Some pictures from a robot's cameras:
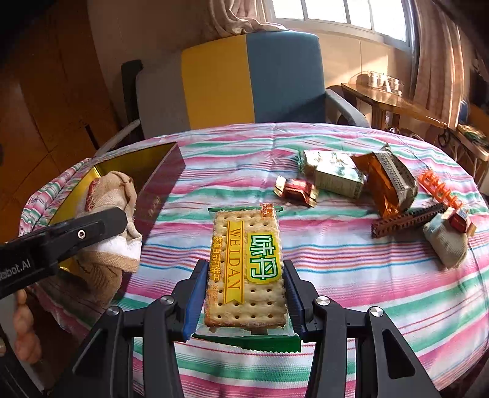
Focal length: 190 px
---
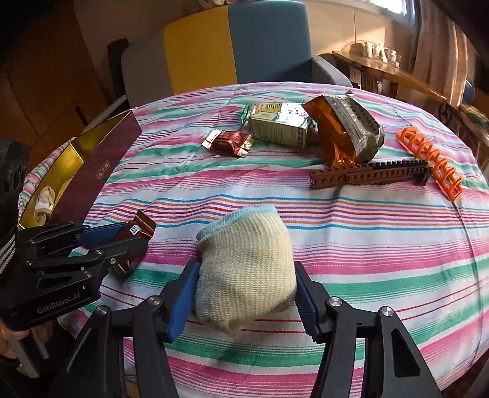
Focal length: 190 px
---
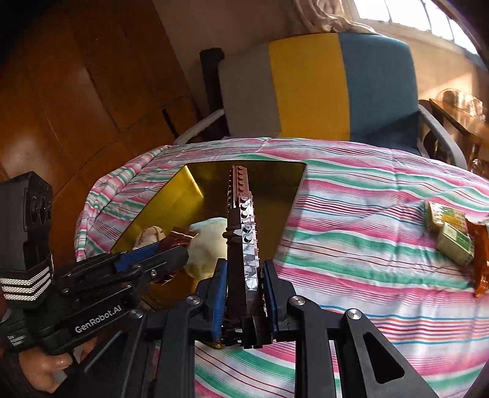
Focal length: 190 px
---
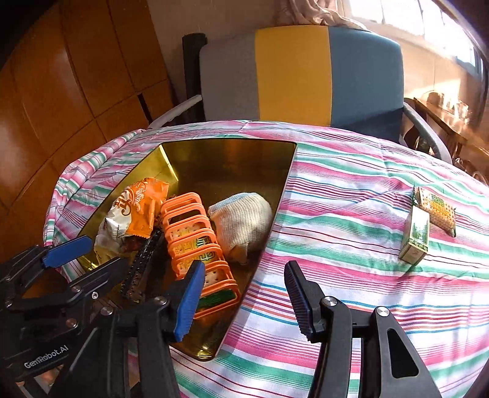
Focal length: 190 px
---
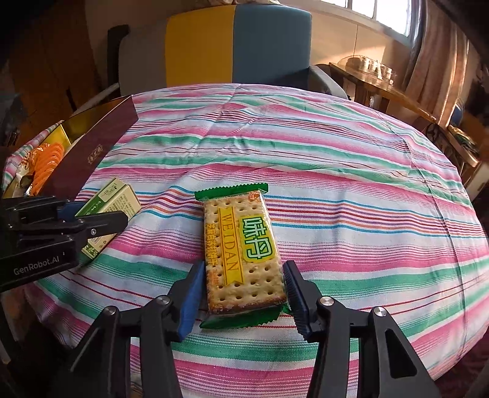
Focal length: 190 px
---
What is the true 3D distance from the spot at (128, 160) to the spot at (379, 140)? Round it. Straight line: 40 centimeters.
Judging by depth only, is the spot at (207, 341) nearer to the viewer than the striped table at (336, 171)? Yes
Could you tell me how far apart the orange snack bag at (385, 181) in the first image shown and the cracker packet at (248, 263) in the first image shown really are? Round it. About 22 centimeters, straight-line.
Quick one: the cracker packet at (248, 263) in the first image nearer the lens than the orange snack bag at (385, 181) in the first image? Yes
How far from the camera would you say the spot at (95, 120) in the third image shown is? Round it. Somewhere near 77 centimeters.
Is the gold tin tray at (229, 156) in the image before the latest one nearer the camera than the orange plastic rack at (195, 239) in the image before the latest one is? No
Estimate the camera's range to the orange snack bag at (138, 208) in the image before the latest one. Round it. Maybe 21 centimeters.
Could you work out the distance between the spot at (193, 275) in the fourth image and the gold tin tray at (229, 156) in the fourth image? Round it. Just about 25 centimeters.
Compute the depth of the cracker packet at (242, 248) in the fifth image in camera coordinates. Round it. Its depth is about 12 centimeters.
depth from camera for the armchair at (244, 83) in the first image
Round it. It's 78 centimeters away.
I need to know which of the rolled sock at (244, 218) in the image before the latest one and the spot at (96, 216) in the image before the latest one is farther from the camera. Looks like the spot at (96, 216) in the image before the latest one.
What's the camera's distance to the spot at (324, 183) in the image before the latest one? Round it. Estimated at 26 centimeters.
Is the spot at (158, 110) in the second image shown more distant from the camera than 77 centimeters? No
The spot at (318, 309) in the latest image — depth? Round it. Around 7 centimeters.
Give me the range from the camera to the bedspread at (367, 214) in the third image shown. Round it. Its depth is about 24 centimeters.
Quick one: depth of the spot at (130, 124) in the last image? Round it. It's 26 centimeters away.
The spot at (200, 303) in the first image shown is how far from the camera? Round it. Roughly 9 centimeters.
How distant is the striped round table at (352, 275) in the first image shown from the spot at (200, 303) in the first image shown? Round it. I get 15 centimeters.
